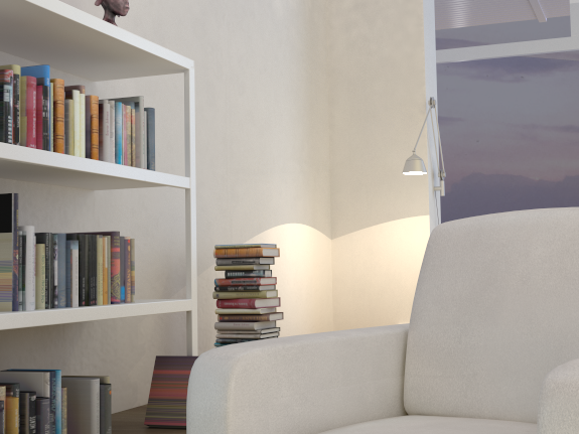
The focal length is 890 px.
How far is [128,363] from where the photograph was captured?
12.6 feet

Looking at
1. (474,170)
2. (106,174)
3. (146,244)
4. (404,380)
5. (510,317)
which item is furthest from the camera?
(474,170)

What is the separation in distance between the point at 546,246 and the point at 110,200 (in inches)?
87.5

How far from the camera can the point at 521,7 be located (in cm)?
939

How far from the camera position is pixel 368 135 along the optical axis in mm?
6196

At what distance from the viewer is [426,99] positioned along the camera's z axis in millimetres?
6063

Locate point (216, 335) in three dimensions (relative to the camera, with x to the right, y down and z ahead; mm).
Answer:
(-330, 545, 4146)

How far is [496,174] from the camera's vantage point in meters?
13.4

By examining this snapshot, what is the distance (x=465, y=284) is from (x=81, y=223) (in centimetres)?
194

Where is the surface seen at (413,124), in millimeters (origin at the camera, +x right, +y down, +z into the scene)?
(850, -636, 6072)

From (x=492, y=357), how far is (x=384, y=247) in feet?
13.6

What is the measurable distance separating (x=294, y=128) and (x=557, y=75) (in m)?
9.36

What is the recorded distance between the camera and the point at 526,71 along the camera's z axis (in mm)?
13713

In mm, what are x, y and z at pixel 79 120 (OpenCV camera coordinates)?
(-673, -311, 2926)

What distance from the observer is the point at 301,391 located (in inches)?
75.0

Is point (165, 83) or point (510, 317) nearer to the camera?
point (510, 317)

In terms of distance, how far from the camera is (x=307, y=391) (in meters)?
1.92

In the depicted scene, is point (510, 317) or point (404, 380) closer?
point (510, 317)

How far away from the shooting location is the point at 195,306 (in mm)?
3461

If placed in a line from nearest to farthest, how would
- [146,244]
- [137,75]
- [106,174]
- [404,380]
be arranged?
[404,380]
[106,174]
[137,75]
[146,244]

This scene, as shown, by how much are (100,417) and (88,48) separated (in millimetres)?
1256

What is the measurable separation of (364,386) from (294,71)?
392 centimetres

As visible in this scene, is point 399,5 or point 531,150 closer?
point 399,5
